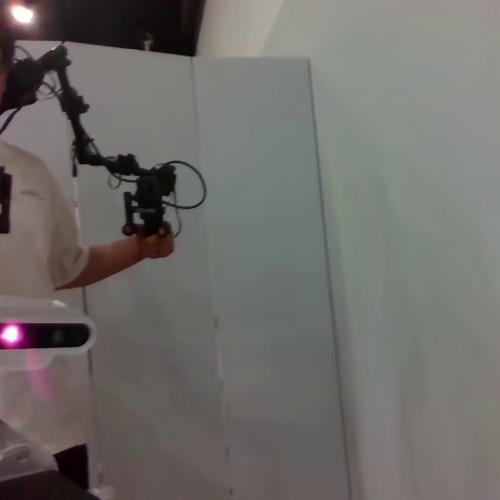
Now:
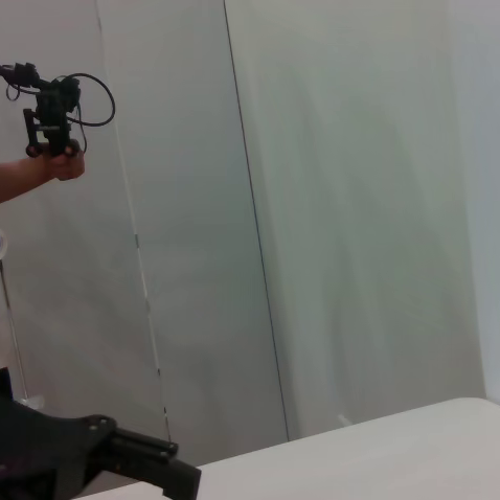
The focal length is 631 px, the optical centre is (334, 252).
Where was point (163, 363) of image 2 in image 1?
[232, 444]
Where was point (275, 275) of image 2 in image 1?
[348, 361]
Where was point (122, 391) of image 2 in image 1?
[191, 471]
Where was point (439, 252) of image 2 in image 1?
out of view
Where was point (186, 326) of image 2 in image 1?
[257, 408]
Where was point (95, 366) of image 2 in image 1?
[167, 443]
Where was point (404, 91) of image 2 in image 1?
[487, 191]
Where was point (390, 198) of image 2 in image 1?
[470, 295]
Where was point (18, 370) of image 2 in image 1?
[94, 442]
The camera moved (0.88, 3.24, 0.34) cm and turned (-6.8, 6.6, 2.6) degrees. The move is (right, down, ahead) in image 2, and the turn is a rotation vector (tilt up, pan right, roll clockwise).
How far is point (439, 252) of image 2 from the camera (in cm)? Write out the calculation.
Match in image 1: out of view, so can't triangulate
Estimated depth ≈ 105.3 cm
